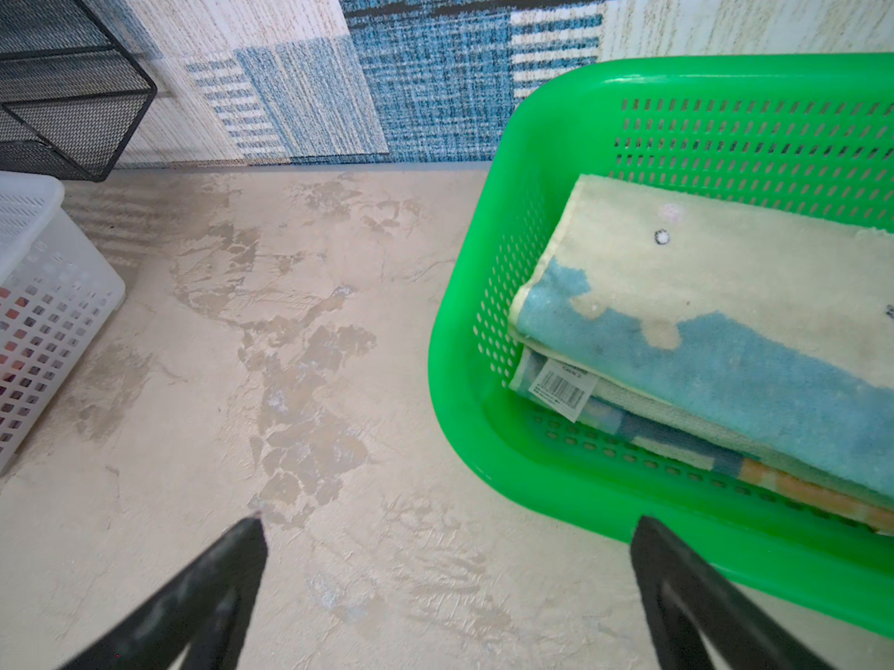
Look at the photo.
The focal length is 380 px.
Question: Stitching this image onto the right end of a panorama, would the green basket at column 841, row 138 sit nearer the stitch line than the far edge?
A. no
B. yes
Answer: A. no

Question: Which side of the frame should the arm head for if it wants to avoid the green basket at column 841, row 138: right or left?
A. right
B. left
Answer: B. left

